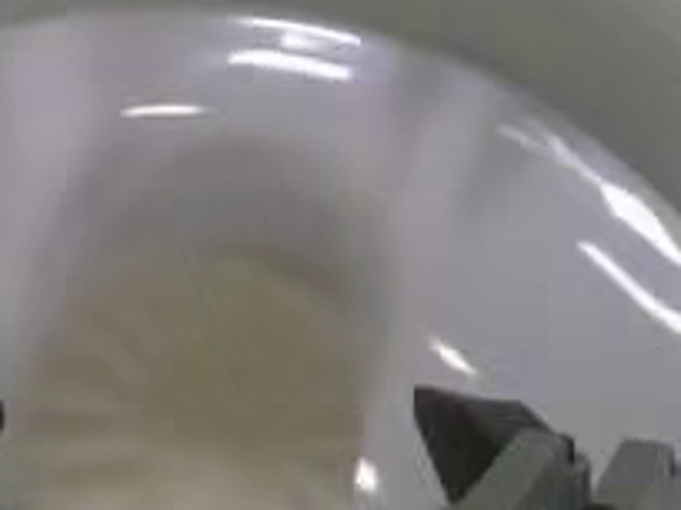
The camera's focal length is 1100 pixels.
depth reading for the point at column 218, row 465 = 26.8 cm
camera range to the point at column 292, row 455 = 27.1 cm
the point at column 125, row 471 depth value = 27.1 cm
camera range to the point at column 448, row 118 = 27.1 cm
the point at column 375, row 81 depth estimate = 26.5 cm
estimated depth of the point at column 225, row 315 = 26.9 cm
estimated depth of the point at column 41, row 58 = 24.5 cm
